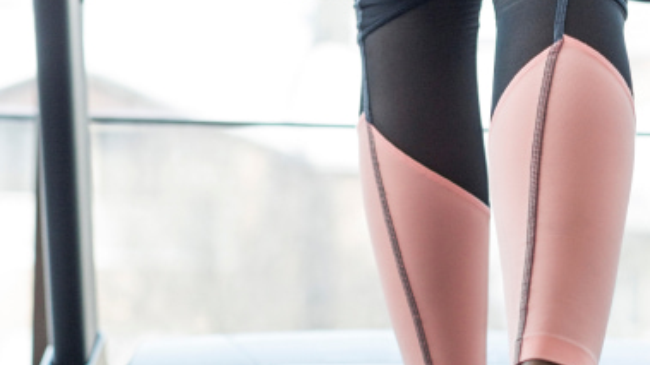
**Question:** What distance is the pink leggings panel located at [561, 201] from the camera at?
**Answer:** 4.1 feet

**Question:** Between the spot at pixel [597, 239] and the spot at pixel [64, 96], which is nearer the lens?
**Answer:** The spot at pixel [597, 239]

**Question:** depth check: the spot at pixel [553, 146] beyond the spot at pixel [462, 48]?
**Answer:** No

**Question:** What's the as-the-crow-flies distance from the pink leggings panel located at [561, 201] to the spot at pixel [462, 48]?
**Answer:** 0.9 feet

**Question:** Straight-line distance, the spot at pixel [64, 96] to the spot at pixel [597, 239]?
**Answer:** 3.2 feet

